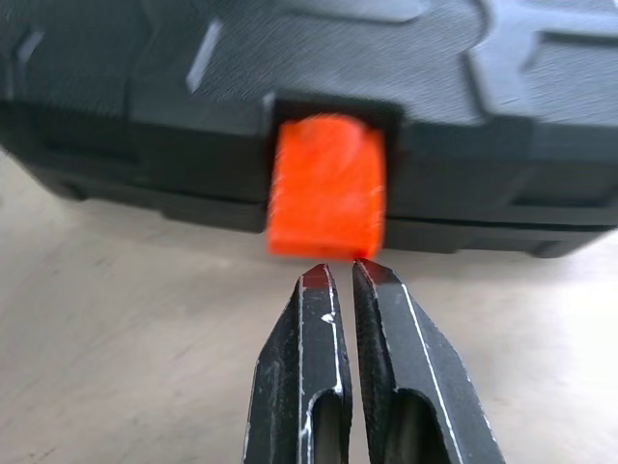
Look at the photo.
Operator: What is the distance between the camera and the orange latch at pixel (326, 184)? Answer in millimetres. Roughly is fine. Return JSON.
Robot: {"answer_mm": 97}
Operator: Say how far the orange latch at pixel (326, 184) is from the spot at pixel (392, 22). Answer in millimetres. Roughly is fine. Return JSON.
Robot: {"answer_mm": 57}
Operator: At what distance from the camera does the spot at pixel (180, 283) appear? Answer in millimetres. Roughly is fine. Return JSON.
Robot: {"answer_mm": 129}
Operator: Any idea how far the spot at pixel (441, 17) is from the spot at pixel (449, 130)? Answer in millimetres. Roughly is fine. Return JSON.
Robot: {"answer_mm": 44}
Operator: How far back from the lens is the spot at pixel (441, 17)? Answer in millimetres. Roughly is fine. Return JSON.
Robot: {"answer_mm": 115}
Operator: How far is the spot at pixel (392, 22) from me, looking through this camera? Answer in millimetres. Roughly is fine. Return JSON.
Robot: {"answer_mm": 113}
